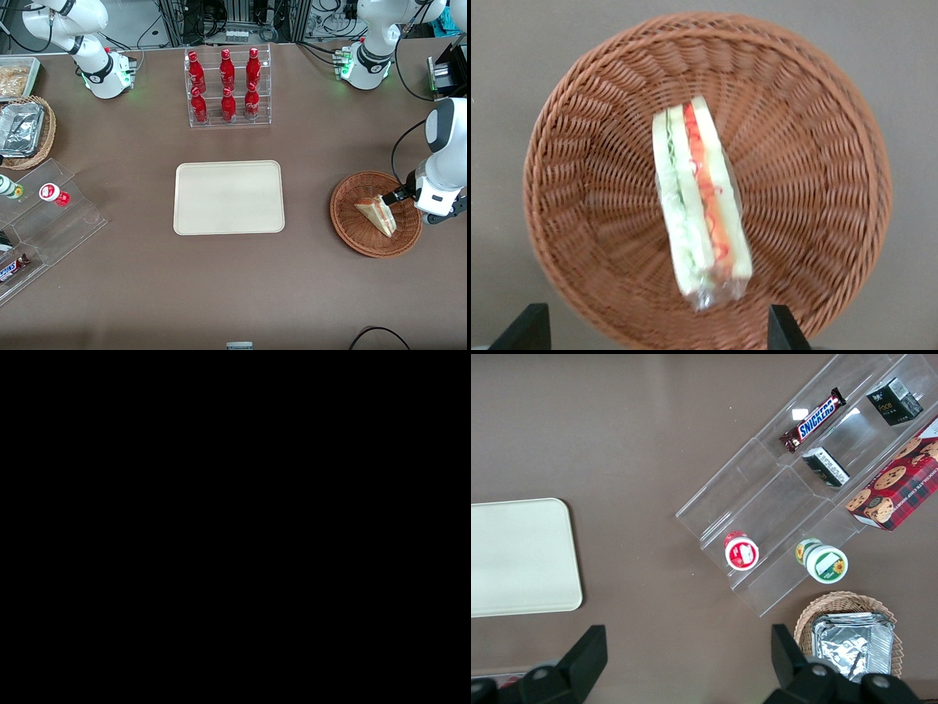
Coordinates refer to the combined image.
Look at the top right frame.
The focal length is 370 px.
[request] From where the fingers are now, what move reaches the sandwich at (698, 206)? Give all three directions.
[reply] right by 19 mm, up by 28 mm, forward by 89 mm
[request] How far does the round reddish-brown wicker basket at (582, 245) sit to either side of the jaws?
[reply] left by 86 mm
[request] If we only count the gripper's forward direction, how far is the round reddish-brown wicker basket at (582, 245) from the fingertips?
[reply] 179 mm
